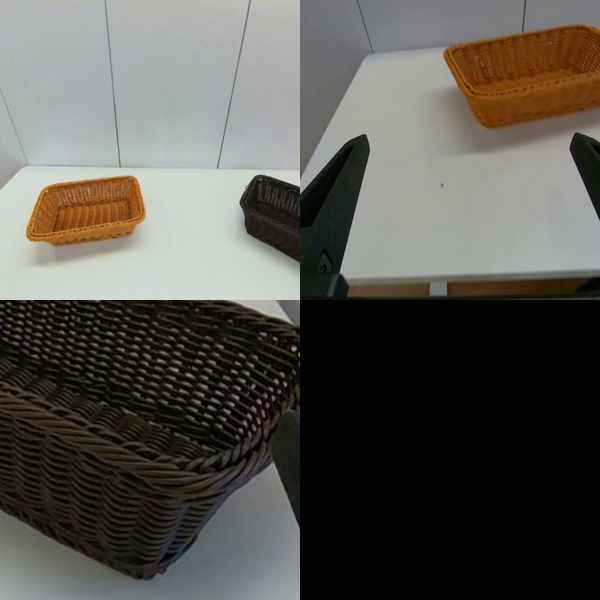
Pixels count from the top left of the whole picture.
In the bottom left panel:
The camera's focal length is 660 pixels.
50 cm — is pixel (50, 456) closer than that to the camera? yes
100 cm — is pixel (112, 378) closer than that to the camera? yes
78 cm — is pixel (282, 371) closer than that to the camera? yes
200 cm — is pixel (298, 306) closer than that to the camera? yes
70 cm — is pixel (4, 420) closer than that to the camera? yes
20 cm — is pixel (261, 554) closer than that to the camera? no
